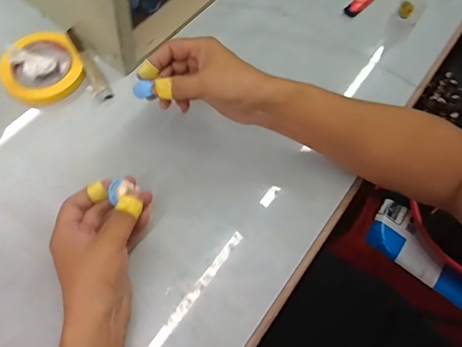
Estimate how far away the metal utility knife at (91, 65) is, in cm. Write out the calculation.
Edges: (71, 28), (107, 100)
True size across the line of sight ≈ 10.8 cm
Apparent size = √((107 − 71)² + (100 − 28)²) = 80 px
Focal length ≈ 420 px
Depth = focal length × true size ÷ apparent size = 420 × 10.8 ÷ 80 = 56.7 cm
